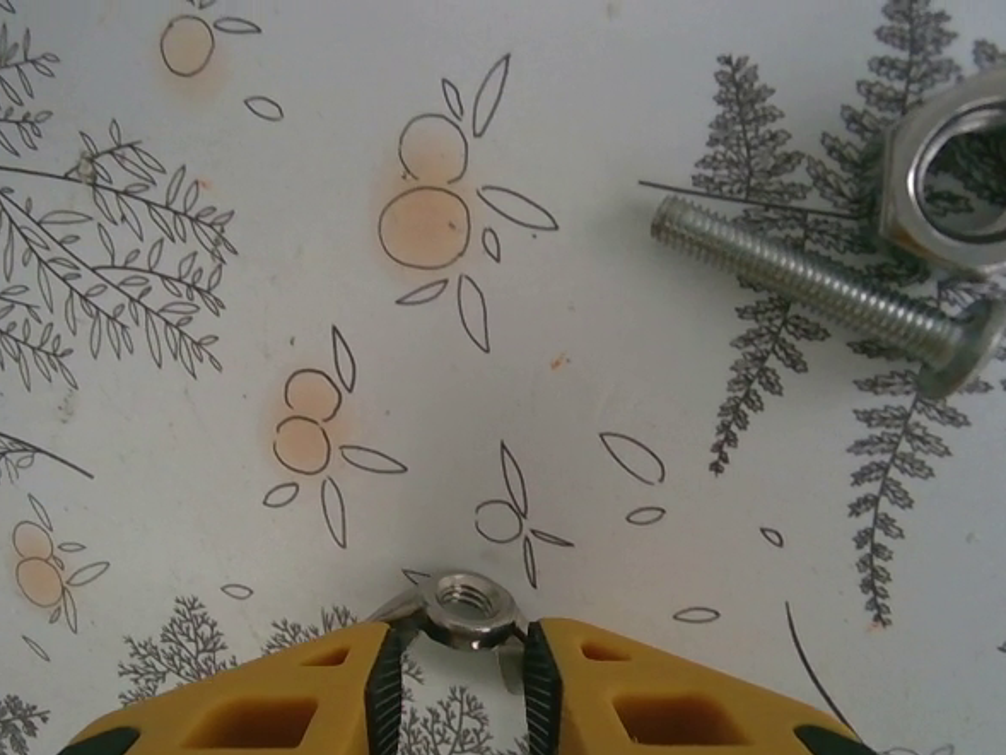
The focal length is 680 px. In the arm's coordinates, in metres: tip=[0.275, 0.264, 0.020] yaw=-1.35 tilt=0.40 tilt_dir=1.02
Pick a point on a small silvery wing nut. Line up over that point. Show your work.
Small silvery wing nut: at (470, 610)
Spot straight below the gripper: (467, 649)
Offset right in the picture ≈ -0.001 m
Offset up in the picture ≈ 0.003 m
Picture right, in the arm's axes = (cos(yaw), sin(yaw)) = (cos(-1.35), sin(-1.35)) = (0.219, -0.976)
Picture up, in the arm's axes = (-sin(yaw), cos(yaw)) = (0.976, 0.219)
Move = offset right · picture right + offset up · picture up = -0.001 · (0.219, -0.976) + 0.003 · (0.976, 0.219) = (0.003, 0.002) m
New position = tip + move = (0.275, 0.264) + (0.003, 0.002) = (0.278, 0.266) m
Distance to move = √(0.003² + 0.002²) = 0.004 m
Already lined up (within 0.02 m)? 0.004 < 0.02, so yes
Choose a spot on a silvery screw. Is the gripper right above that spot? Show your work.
Silvery screw: at (815, 287)
Spot straight below the gripper: (467, 649)
Offset right in the picture ≈ 0.041 m
Offset up in the picture ≈ 0.049 m
Picture right, in the arm's axes = (cos(yaw), sin(yaw)) = (cos(-1.35), sin(-1.35)) = (0.219, -0.976)
Picture up, in the arm's axes = (-sin(yaw), cos(yaw)) = (0.976, 0.219)
Move = offset right · picture right + offset up · picture up = 0.041 · (0.219, -0.976) + 0.049 · (0.976, 0.219) = (0.057, -0.029) m
New position = tip + move = (0.275, 0.264) + (0.057, -0.029) = (0.332, 0.235) m
Distance to move = √(0.057² + (-0.029)²) = 0.064 m
Lined up (within 0.02 m)? 0.064 ≥ 0.02, so no
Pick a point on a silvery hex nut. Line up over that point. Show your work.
Silvery hex nut: at (948, 168)
Spot straight below the gripper: (467, 649)
Offset right in the picture ≈ 0.053 m
Offset up in the picture ≈ 0.062 m
Picture right, in the arm's axes = (cos(yaw), sin(yaw)) = (cos(-1.35), sin(-1.35)) = (0.219, -0.976)
Picture up, in the arm's axes = (-sin(yaw), cos(yaw)) = (0.976, 0.219)
Move = offset right · picture right + offset up · picture up = 0.053 · (0.219, -0.976) + 0.062 · (0.976, 0.219) = (0.072, -0.038) m
New position = tip + move = (0.275, 0.264) + (0.072, -0.038) = (0.347, 0.226) m
Distance to move = √(0.072² + (-0.038)²) = 0.081 m
Already lined up (within 0.02 m)? 0.081 ≥ 0.02, so no
